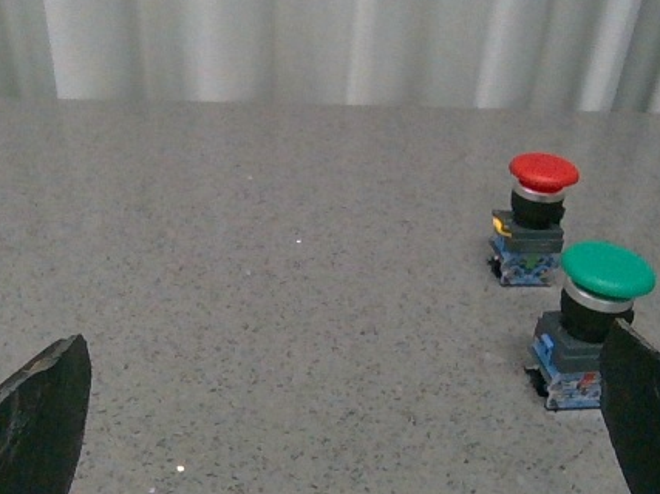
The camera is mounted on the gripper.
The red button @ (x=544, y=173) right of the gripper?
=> yes
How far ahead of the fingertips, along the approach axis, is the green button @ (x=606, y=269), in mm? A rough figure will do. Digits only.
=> 141
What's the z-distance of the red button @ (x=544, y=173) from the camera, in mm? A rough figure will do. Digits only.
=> 345
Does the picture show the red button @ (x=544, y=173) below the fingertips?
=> no
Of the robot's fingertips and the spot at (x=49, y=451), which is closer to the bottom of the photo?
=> the spot at (x=49, y=451)
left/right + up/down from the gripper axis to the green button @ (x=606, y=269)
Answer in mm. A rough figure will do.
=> 133 right, then 81 down
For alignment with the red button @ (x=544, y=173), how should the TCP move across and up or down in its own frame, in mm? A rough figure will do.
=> 141 right, then 80 down
